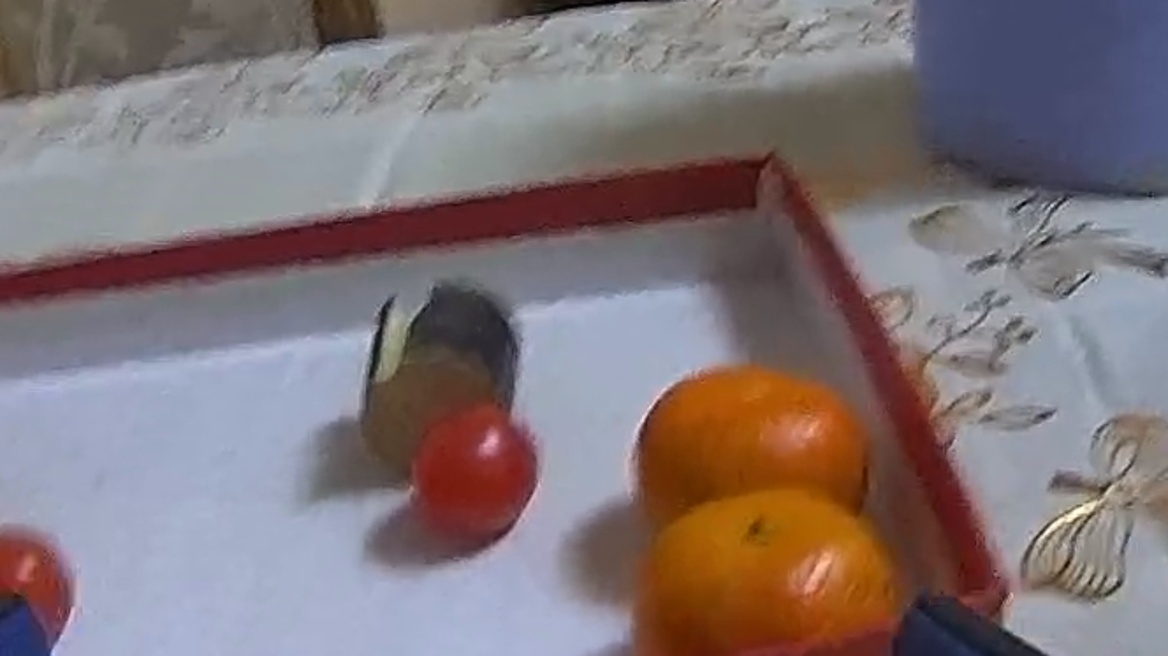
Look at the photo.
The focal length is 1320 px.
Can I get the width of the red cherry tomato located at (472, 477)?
24 millimetres
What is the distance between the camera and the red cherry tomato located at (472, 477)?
261 millimetres
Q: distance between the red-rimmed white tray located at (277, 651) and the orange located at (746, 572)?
100 millimetres
